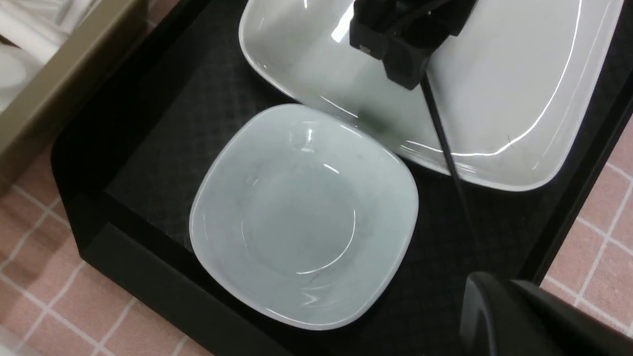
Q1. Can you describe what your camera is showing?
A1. Two pale, glossy dishes sit in a black tray on a pink and white checked surface, with dark gripper parts in view and part of a brown-edged container at the upper left.

Q2. Please tell me the depth of the tray at [142, 159] as seen from the camera.
A2. around 33.2 centimetres

Q3. what is distance of the plate at [513, 103] to the camera
A3. around 35.7 centimetres

Q4. Which lies at the greater depth: the dish at [302, 220] or pixel [76, 31]?
A4. the dish at [302, 220]

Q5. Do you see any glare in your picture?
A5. Yes, bright reflections on the glossy dishes

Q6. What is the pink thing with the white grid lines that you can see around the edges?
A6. A checked cloth or tiled surface

Q7. Find the distance between pixel [119, 238] and the camera.
A7. around 29.5 centimetres

